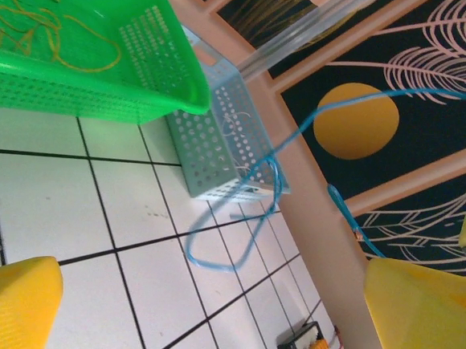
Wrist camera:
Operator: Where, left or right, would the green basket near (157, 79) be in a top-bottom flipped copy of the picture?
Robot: left
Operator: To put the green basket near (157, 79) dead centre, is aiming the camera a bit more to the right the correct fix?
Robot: no
